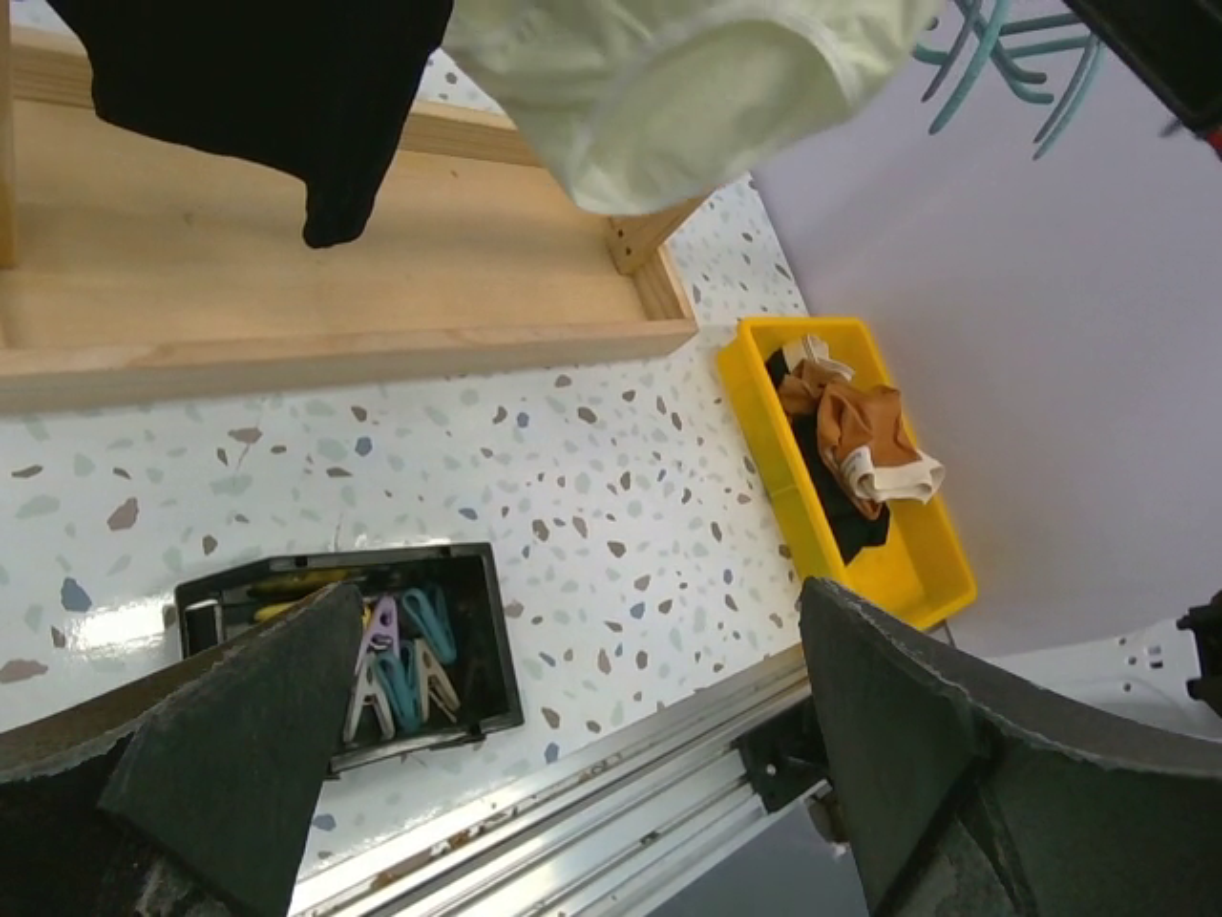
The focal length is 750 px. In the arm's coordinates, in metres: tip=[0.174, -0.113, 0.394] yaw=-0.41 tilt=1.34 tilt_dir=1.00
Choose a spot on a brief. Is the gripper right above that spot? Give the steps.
Brief: at (669, 86)
Going straight down, the gripper lands at: (224, 738)
Error right in the picture ~ 0.059 m
Error up in the picture ~ 0.230 m
Picture right, in the arm's axes = (cos(yaw), sin(yaw)) = (cos(-0.41), sin(-0.41)) = (0.917, -0.399)
Picture up, in the arm's axes = (-sin(yaw), cos(yaw)) = (0.399, 0.917)
Move = error right * picture right + error up * picture up = 0.059 * (0.917, -0.399) + 0.230 * (0.399, 0.917) = (0.146, 0.187) m
Goal = tip + move = (0.174, -0.113) + (0.146, 0.187) = (0.320, 0.074) m
Length of the move = sqrt(0.146**2 + 0.187**2) = 0.237 m
Lined up (within 0.02 m)? 0.237 >= 0.02, so no
